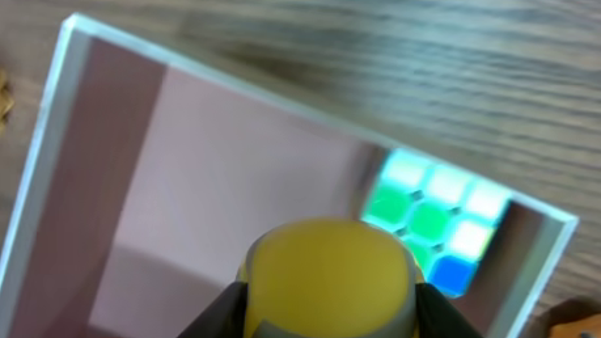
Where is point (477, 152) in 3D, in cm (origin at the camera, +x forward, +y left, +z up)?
(23.1, -9.9, 0.9)

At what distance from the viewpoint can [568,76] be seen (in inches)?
8.55

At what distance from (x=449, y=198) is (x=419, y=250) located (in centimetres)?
2.7

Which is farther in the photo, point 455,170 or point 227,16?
point 227,16

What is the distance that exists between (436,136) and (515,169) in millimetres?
48

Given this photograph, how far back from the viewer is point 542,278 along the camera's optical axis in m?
0.15

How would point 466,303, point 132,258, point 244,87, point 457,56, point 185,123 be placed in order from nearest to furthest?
1. point 244,87
2. point 466,303
3. point 457,56
4. point 185,123
5. point 132,258

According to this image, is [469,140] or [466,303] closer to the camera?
[466,303]

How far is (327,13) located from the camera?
22.4 centimetres

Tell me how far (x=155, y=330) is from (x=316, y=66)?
19.3 centimetres

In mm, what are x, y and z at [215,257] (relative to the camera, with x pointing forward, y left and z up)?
(263, 51, -53)

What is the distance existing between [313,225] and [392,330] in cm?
2.8

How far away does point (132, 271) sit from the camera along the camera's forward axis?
271 mm

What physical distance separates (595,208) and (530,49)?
99mm

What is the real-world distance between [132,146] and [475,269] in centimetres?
18.7

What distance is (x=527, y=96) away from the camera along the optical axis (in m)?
0.22

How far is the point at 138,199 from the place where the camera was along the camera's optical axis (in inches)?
10.23

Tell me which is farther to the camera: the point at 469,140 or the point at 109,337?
the point at 109,337

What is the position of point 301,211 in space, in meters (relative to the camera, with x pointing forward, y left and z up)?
(0.250, -0.001, -0.024)

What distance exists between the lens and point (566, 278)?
0.24 metres

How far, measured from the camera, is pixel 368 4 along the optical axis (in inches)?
8.70

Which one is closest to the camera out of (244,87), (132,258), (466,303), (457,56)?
(244,87)

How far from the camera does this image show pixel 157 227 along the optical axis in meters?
0.26
